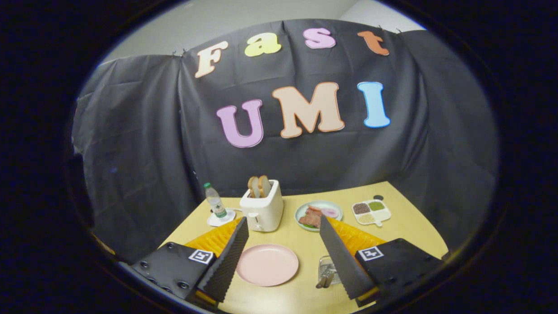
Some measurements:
Q1. Estimate the distance between the camera and the spot at pixel (371, 130). [centimetres] A rough figure will do. Reply in plain English.
A1. The distance from the camera to the spot at pixel (371, 130) comes out to 71 centimetres.

Q2. Check whether the distance from the camera to the spot at pixel (252, 117) is below 33 centimetres.
A2. nope

Q3. Report the point-to-point distance between the spot at pixel (345, 235) and the spot at pixel (357, 182). [centimetres] A rough figure will do. Reply in plain English.
A3. The distance from the spot at pixel (345, 235) to the spot at pixel (357, 182) is 82 centimetres.

Q4. Along the camera's depth axis, how much farther is the spot at pixel (297, 163) than the spot at pixel (345, 235) (centimetres)? A rough figure will do. Reply in plain English.
A4. Subtracting the depth of the spot at pixel (345, 235) from that of the spot at pixel (297, 163) gives 75 centimetres.

Q5. Depth to the spot at pixel (203, 153), please. [centimetres] A rough figure will do. Reply in plain English.
A5. The estimated depth of the spot at pixel (203, 153) from the camera is 94 centimetres.

Q6. does the camera sit more than 50 centimetres from the spot at pixel (237, 212)
A6. yep

Q7. At what distance from the camera does the spot at pixel (357, 182) appear (centimetres)? A rough figure will do. Reply in plain English.
A7. In this image, the depth of the spot at pixel (357, 182) is roughly 79 centimetres.

Q8. How far is the spot at pixel (203, 153) from the spot at pixel (297, 163) (centimetres)? A rough figure will do. Reply in plain English.
A8. The estimated distance from the spot at pixel (297, 163) to the spot at pixel (203, 153) is 64 centimetres.

